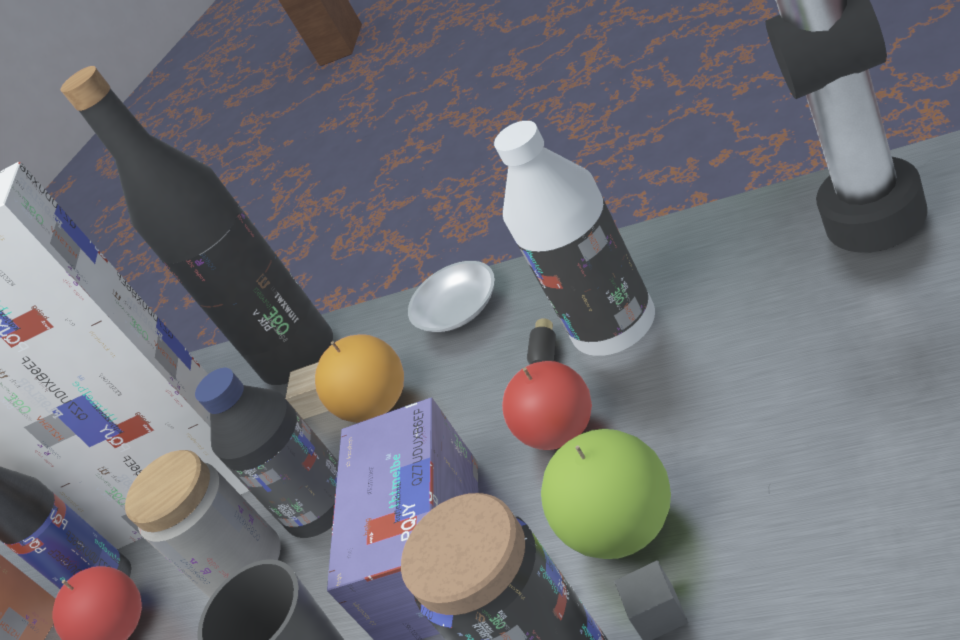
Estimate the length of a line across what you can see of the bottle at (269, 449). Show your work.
True size ≈ 5.9 cm
Edges: (239, 478), (302, 420)
Apparent size = √((302 - 239)² + (478 - 420)²) = 86 px
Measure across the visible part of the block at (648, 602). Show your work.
True size ≈ 2.9 cm
Edges: (626, 613), (674, 591)
Apparent size = √((674 - 626)² + (613 - 591)²) = 53 px
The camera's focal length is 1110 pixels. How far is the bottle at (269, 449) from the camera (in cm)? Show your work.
Distance = focal length × true size / apparent size = 1110 × 5.9 / 86 = 76.2 cm
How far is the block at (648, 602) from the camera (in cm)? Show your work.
Distance = focal length × true size / apparent size = 1110 × 2.9 / 53 = 60.7 cm
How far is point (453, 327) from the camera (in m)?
0.890
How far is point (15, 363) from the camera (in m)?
0.774
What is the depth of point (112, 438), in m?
0.828
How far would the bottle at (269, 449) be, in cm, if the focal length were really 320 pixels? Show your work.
Distance = focal length × true size / apparent size = 320 × 5.9 / 86 = 22.0 cm
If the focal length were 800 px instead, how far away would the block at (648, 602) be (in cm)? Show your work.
Distance = focal length × true size / apparent size = 800 × 2.9 / 53 = 43.8 cm
